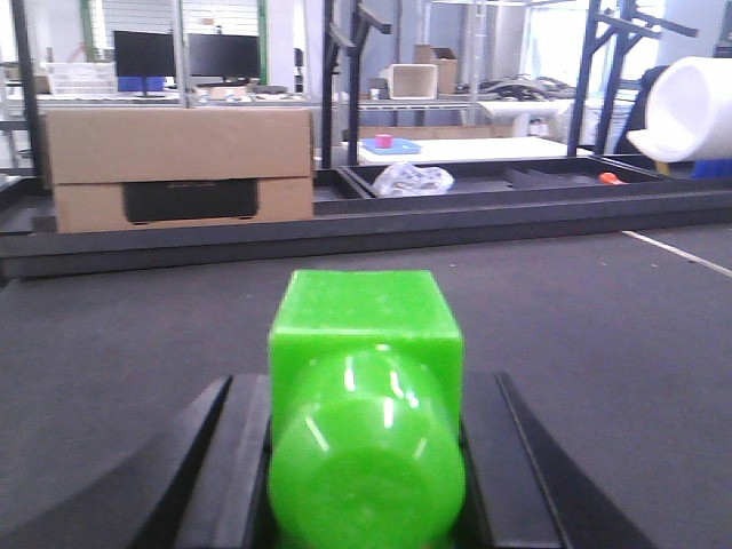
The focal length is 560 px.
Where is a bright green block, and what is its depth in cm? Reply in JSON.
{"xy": [367, 474], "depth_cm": 7.8}
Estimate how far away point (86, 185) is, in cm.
97.2
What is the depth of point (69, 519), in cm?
7.3
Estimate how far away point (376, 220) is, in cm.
110.7
